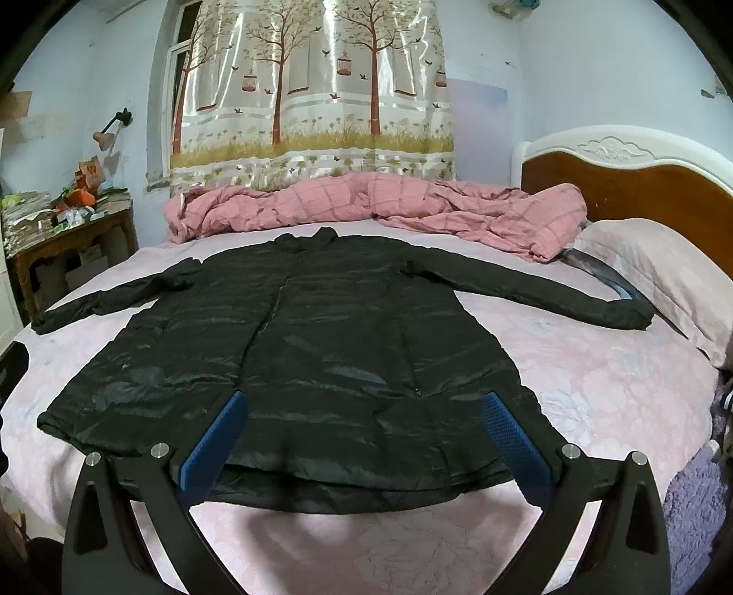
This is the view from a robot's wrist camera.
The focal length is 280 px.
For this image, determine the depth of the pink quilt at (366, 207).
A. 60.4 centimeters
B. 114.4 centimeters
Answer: B
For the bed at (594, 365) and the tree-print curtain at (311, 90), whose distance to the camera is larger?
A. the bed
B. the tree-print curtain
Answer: B
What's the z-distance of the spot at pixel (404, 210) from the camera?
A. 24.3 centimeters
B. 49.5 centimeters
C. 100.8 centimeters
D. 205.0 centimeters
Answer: C
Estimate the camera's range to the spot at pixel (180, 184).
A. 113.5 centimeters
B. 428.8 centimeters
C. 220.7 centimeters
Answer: A
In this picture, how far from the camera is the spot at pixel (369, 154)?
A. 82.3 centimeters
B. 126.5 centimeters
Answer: B
